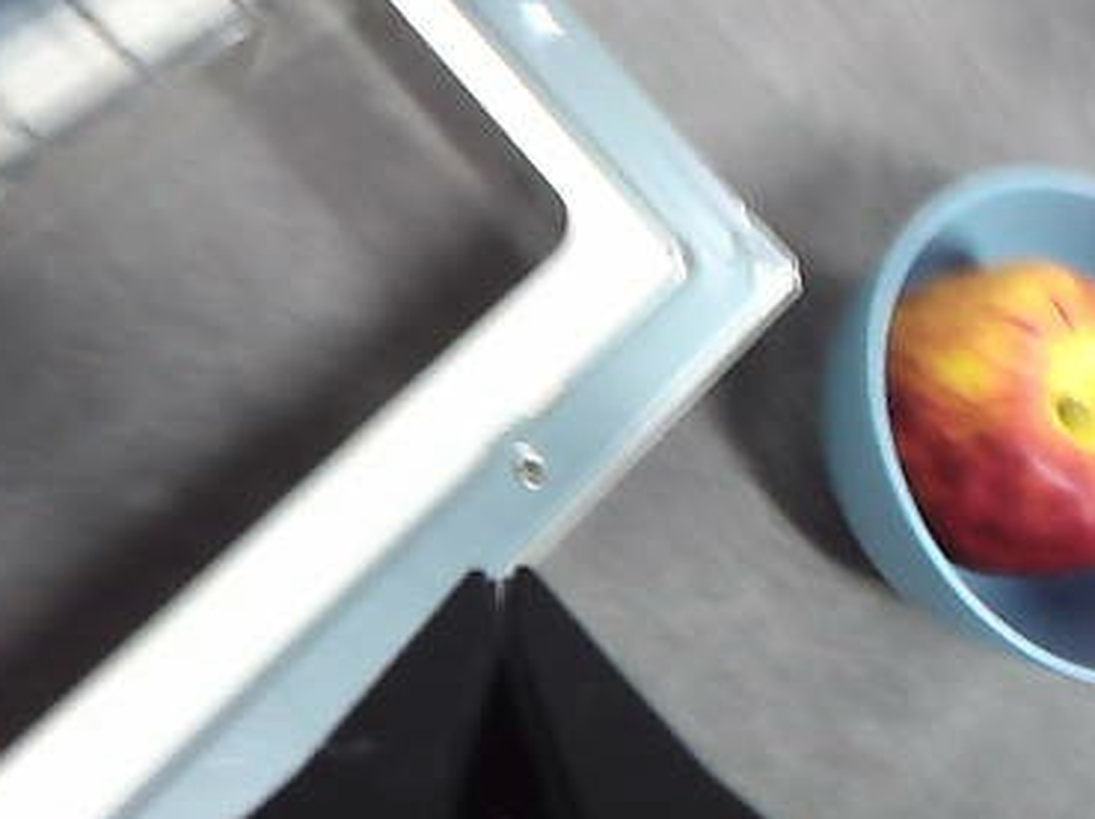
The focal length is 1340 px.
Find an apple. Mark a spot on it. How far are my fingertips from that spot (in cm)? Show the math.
Where the fingertips would meet: at (514, 604), depth: about 12.3 cm
Apple: at (1037, 413), depth: about 30.3 cm
Forward = object depth - fingertip depth = 30.3 - 12.3 = 18.0 cm
Right of the fingertips: about 11.9 cm
Down from the fingertips: about 0.0 cm
Straight-line distance = sqrt(forward^2 + right^2 + down^2) = sqrt(18.0^2 + 11.9^2 + 0.0^2) = 21.6 cm
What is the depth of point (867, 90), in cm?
40.0
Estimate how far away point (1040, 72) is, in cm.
42.6
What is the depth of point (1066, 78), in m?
0.43
